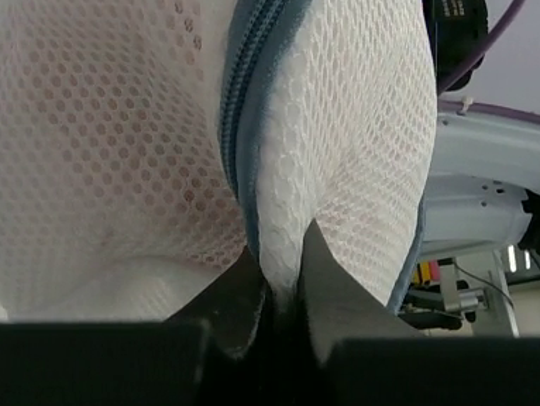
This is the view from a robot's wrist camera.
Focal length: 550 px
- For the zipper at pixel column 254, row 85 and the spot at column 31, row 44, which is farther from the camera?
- the spot at column 31, row 44
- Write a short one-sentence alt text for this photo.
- A robot's dark gripper pinches a white mesh bag with a blue-grey zipper.
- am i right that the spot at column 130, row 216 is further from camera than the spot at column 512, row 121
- no
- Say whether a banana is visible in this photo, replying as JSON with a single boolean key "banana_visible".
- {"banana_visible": false}
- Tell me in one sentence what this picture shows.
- A close-up wrist-camera view shows white mesh fabric with a blue-grey zipper bunched between dark gripper fingers, with white and grey machinery in the background on the right.
